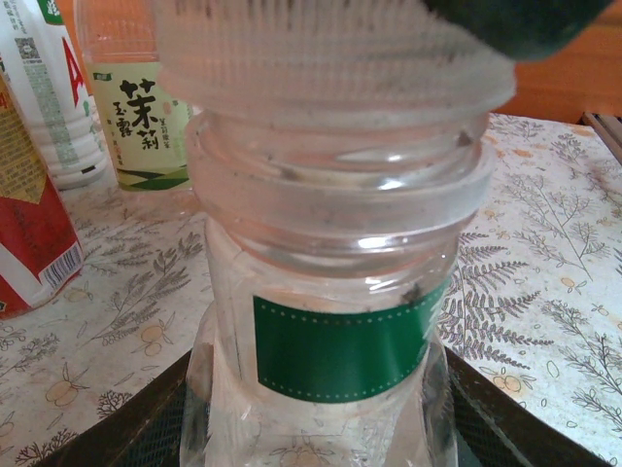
Which of the tea-label bottle @ (136, 107) or the white bottle @ (49, 97) is the shorter distance from the camera?
Answer: The tea-label bottle
How far is the floral table @ (544, 242) located from the tea-label bottle @ (136, 107)?
Answer: 12.1 in
I'm checking: the red-label bottle @ (29, 223) further than 10 in from the camera? Yes or no?
Answer: No
